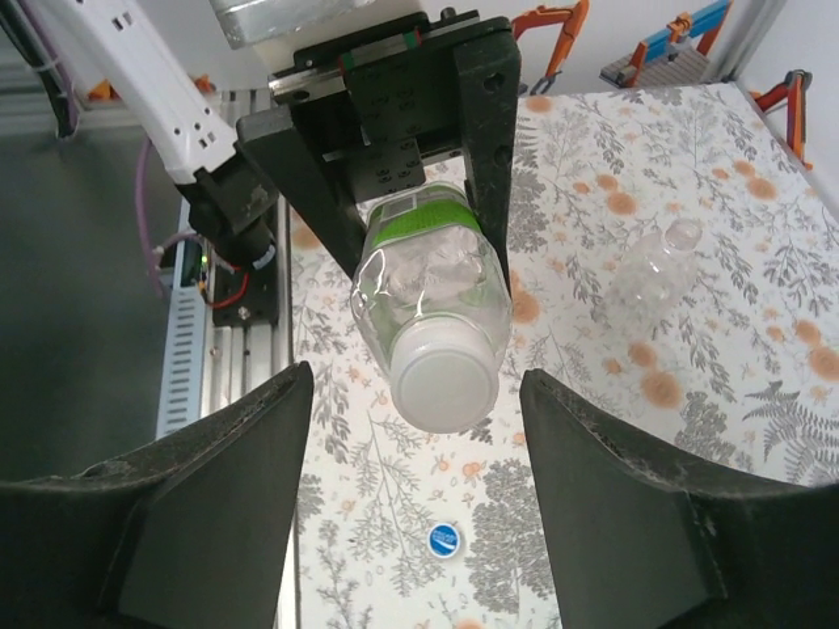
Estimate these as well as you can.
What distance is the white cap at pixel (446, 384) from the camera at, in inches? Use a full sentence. The camera is separated from the white cap at pixel (446, 384) by 5.8 in.
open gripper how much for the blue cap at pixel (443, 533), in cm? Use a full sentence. A gripper closing on the blue cap at pixel (443, 533) needs an opening of about 2.9 cm.
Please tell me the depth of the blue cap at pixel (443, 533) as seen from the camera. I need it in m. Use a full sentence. From the viewpoint of this photo, the blue cap at pixel (443, 533) is 0.449 m away.
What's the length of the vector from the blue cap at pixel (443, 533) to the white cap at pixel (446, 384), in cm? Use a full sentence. The direct distance between the blue cap at pixel (443, 533) and the white cap at pixel (446, 384) works out to 34.8 cm.
